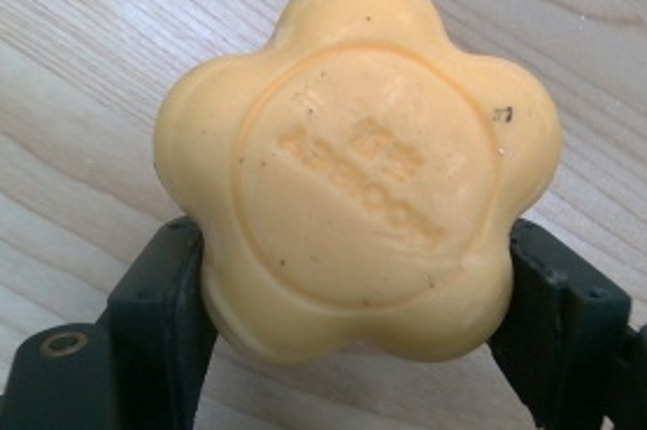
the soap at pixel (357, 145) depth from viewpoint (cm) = 6.6
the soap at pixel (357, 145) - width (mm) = 58
